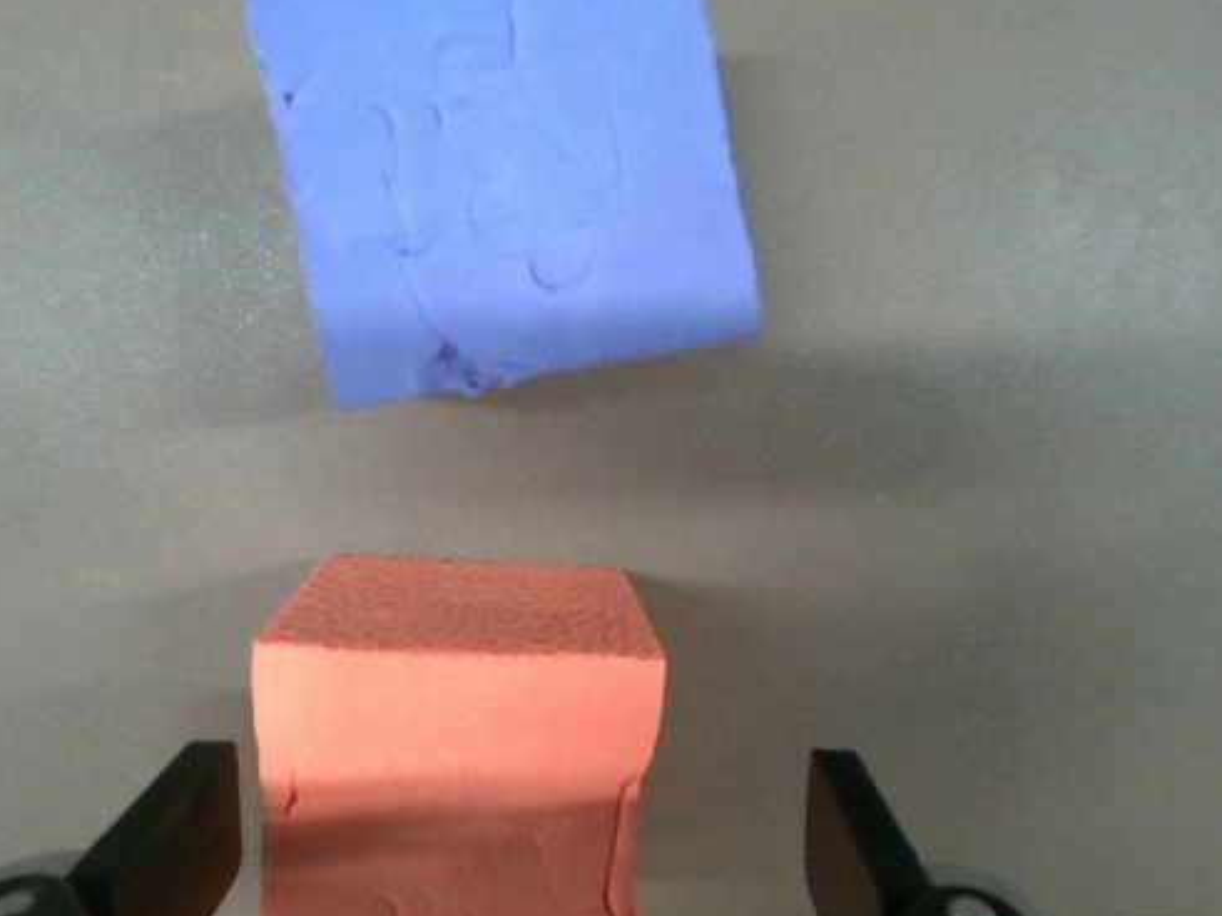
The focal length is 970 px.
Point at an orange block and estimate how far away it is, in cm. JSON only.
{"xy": [459, 713], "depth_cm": 13.8}
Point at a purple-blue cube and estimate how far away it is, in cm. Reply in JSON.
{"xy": [496, 110], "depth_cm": 13.0}
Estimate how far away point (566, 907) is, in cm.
14.3
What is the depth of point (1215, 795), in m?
0.210
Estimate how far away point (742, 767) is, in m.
0.202
